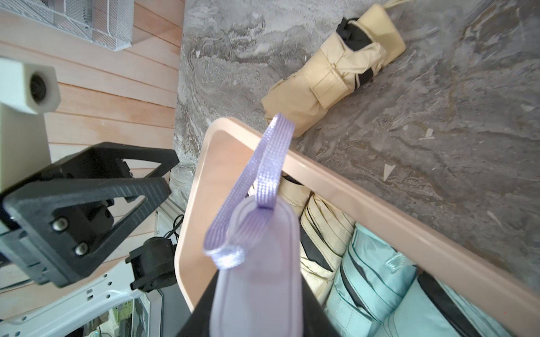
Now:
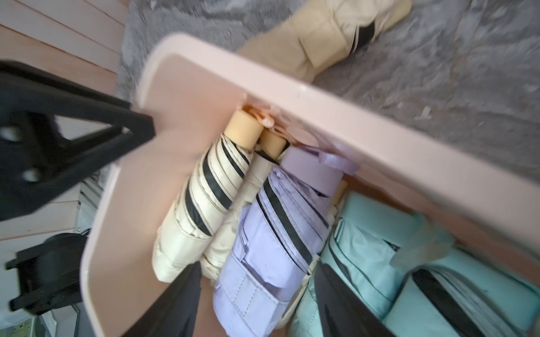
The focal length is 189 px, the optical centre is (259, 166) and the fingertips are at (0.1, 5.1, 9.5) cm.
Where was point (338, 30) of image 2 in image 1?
[339, 78]
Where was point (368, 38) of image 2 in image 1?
[369, 77]
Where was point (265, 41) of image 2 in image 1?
[283, 90]
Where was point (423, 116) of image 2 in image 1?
[427, 136]
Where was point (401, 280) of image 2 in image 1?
[408, 280]
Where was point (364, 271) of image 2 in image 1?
[376, 271]
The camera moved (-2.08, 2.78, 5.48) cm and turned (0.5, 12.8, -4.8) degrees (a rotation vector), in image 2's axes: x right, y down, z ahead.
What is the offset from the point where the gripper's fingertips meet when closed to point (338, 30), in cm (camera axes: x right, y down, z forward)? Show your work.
In image 1: (339, 78)
Lens distortion: small
Corrected for the turn = (339, 78) rotated by (-0.5, -12.8, 4.8) degrees = (299, 91)
Disparity in y = 91 − 30 = 61 px
Pixels from centre = 91 − 166 = -75 px
Depth = (focal length × move down − pixels from centre × move ahead) ÷ disparity = (189 × 2.78 − (-75) × 5.48) ÷ 61 = (525.42 − (-411)) ÷ 61 = 936.42 ÷ 61 = 15.4 cm
Right of the camera ≈ 6.5 cm
Down from the camera ≈ -10.4 cm
Offset = (right, down, depth) − fingertips = (6.5, -10.4, 15.4) − (0.1, 5.1, 9.5) = (6.4, -15.5, 5.9) cm
Between the fingers? no
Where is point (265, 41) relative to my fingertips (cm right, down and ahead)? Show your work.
In image 1: (283, 90)
Lens distortion: small
Corrected for the turn = (283, 90) rotated by (-0.5, -12.8, 4.8) degrees = (247, 93)
Disparity in y = 93 − 41 = 52 px
Pixels from centre = 93 − 166 = -73 px
Depth = (focal length × move down − pixels from centre × move ahead) ÷ disparity = (189 × 2.78 − (-73) × 5.48) ÷ 52 = (525.42 − (-400.04)) ÷ 52 = 925.46 ÷ 52 = 17.8 cm
Right of the camera ≈ 0.6 cm
Down from the camera ≈ -11.0 cm
Offset = (right, down, depth) − fingertips = (0.6, -11.0, 17.8) − (0.1, 5.1, 9.5) = (0.5, -16.1, 8.3) cm
Between the fingers? no
